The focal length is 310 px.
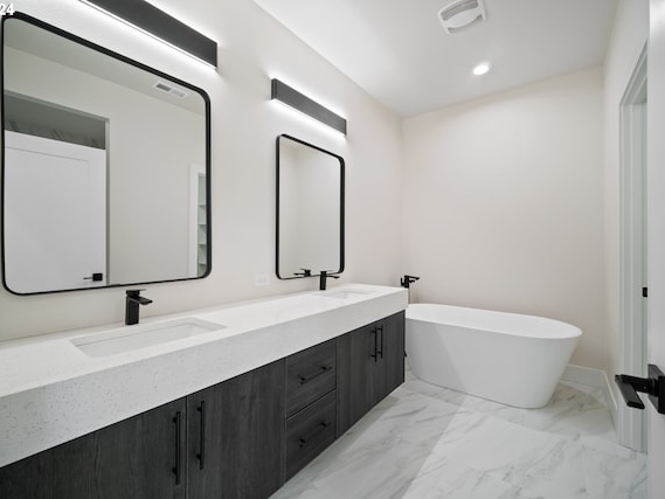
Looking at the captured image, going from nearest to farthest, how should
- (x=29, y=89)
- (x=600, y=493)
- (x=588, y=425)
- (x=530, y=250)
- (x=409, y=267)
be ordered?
1. (x=29, y=89)
2. (x=600, y=493)
3. (x=588, y=425)
4. (x=530, y=250)
5. (x=409, y=267)

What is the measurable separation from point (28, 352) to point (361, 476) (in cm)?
162

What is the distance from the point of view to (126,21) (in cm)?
144

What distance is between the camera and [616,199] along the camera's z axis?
2102mm

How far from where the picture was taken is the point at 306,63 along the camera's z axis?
244 cm

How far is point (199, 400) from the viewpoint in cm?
112

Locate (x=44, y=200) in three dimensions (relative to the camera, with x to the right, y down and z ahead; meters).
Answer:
(-1.14, -0.19, 1.25)

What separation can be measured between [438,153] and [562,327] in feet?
6.88

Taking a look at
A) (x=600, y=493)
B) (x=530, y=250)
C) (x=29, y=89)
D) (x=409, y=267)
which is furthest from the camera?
(x=409, y=267)

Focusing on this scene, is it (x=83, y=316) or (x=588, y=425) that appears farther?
(x=588, y=425)

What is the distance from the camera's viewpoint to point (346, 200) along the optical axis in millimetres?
2903

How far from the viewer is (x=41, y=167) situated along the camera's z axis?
1.24 metres

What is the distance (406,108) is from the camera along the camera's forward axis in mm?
3500

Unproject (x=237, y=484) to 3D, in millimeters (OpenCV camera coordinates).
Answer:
(-377, 937, 1255)

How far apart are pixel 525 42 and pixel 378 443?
309 centimetres

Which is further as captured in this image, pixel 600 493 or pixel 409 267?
pixel 409 267

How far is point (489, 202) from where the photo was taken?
10.6 feet

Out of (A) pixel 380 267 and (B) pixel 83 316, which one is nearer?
(B) pixel 83 316

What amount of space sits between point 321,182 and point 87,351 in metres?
1.91

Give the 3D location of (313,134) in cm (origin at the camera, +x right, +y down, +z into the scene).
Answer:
(-15, -92, 254)

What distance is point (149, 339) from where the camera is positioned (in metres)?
1.40

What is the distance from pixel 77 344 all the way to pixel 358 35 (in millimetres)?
2528

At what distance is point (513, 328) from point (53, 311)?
10.7 ft
